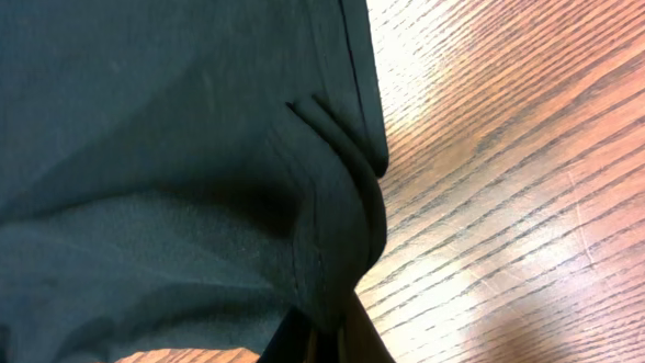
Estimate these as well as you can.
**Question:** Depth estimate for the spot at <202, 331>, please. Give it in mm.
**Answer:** About 230 mm.

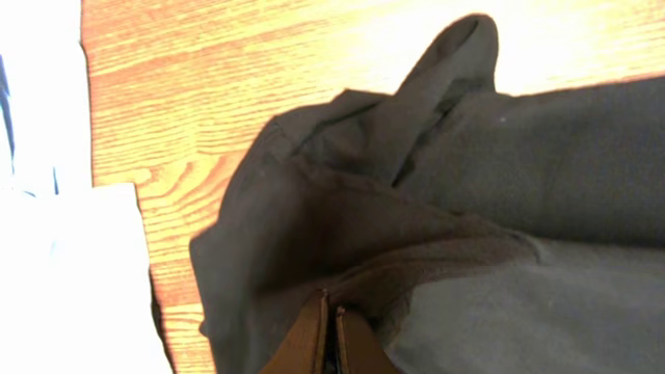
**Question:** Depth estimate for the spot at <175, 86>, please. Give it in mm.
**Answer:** About 281 mm.

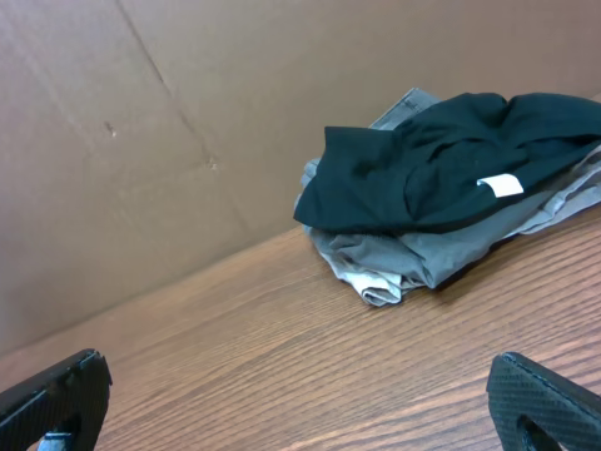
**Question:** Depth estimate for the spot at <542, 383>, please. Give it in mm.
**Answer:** About 76 mm.

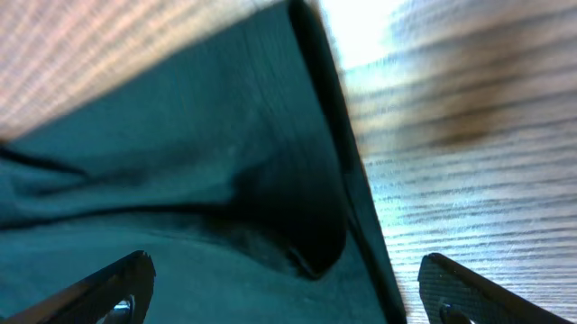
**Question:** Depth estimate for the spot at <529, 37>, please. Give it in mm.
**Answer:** About 93 mm.

